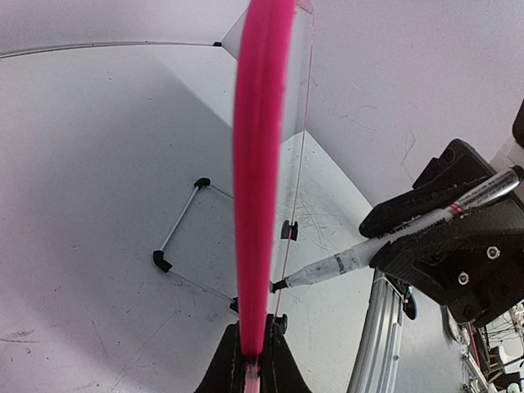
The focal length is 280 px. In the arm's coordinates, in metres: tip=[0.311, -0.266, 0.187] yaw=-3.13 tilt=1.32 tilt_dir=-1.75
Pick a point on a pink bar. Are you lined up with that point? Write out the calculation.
Pink bar: pixel (264, 48)
Spot straight below the gripper: (134, 371)
Offset right in the picture: about -0.052 m (as if seen from straight overhead; perspective puts the point's pixel right of the landing spot)
Offset up in the picture: about 0.011 m
Picture right, in the arm's axes = (cos(yaw), sin(yaw)) = (cos(-3.13), sin(-3.13)) = (-1.000, -0.012)
Picture up, in the arm's axes = (-sin(yaw), cos(yaw)) = (0.012, -1.000)
Move = offset right * picture right + offset up * picture up = -0.052 * (-1.000, -0.012) + 0.011 * (0.012, -1.000) = (0.052, -0.010) m
Target = tip + move = (0.311, -0.266) + (0.052, -0.010) = (0.363, -0.276) m
Length of the move = sqrt(0.052^2 + (-0.010)^2) = 0.053 m
Lined up (within 0.02 m)? 0.053 >= 0.02, so no
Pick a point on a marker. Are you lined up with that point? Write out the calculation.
Marker: pixel (355, 258)
Spot straight below the gripper: (134, 371)
Offset right in the picture: about 0.021 m
Offset up in the picture: about 0.022 m
Picture right, in the arm's axes = (cos(yaw), sin(yaw)) = (cos(-3.13), sin(-3.13)) = (-1.000, -0.012)
Picture up, in the arm's axes = (-sin(yaw), cos(yaw)) = (0.012, -1.000)
Move = offset right * picture right + offset up * picture up = 0.021 * (-1.000, -0.012) + 0.022 * (0.012, -1.000) = (-0.021, -0.022) m
Target = tip + move = (0.311, -0.266) + (-0.021, -0.022) = (0.290, -0.288) m
Length of the move = sqrt((-0.021)^2 + (-0.022)^2) = 0.030 m
Lined up (within 0.02 m)? 0.030 >= 0.02, so no
